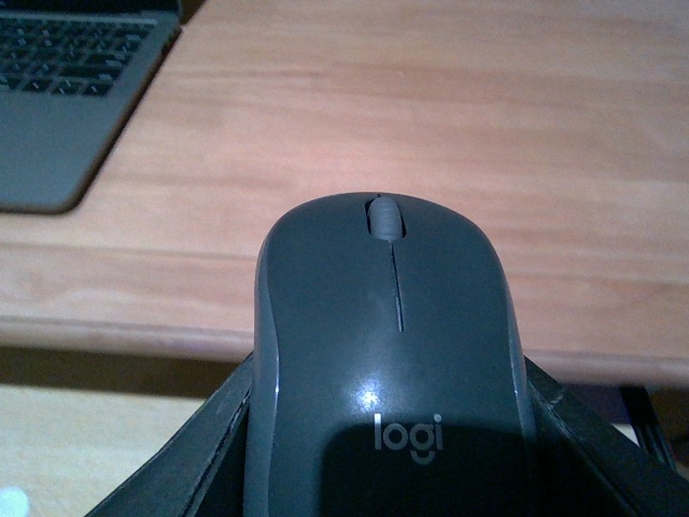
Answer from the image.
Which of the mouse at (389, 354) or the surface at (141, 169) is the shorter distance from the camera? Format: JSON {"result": "mouse at (389, 354)"}
